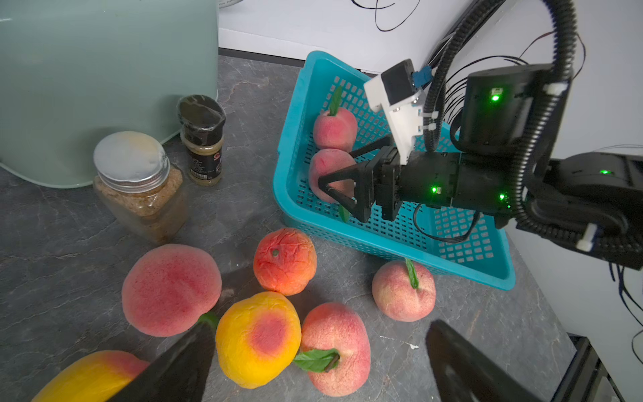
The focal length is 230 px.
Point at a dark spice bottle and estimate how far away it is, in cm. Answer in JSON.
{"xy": [203, 138], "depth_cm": 21.4}
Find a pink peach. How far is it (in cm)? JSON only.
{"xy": [325, 167], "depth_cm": 29.4}
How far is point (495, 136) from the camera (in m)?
0.19
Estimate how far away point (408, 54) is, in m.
0.64
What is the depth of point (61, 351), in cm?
18.7
